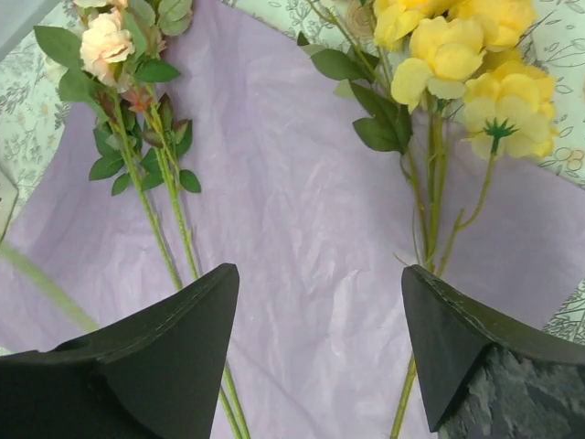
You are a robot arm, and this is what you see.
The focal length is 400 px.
Query: With 4 in more along my pointing direction, would I still be short of the paper at (300,212)?
Result: yes
Query: Verify: TCP axis passes within 2 in of the paper at (300,212).
Result: no
